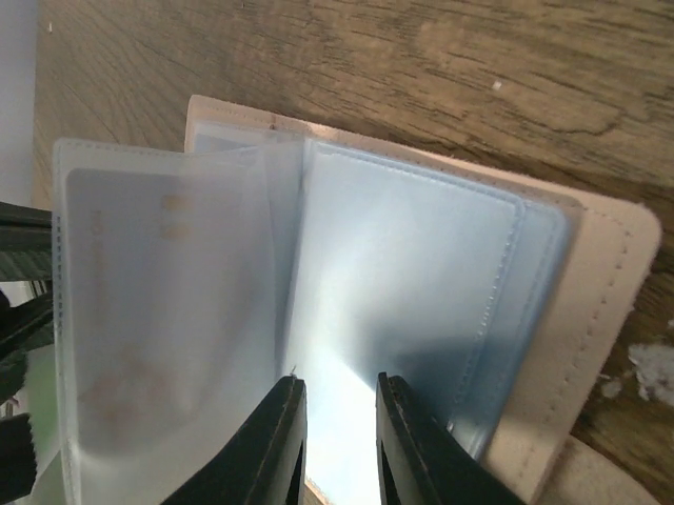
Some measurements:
<question>Would the beige card holder @ (616, 241) be cut away before the middle if you cropped the photo bit by bit from its right side?</question>
<answer>yes</answer>
<question>Of two statements, 'the beige card holder @ (616, 241) is left of the centre' and 'the beige card holder @ (616, 241) is right of the centre', which is true, the second or the first?</question>
<answer>the second</answer>
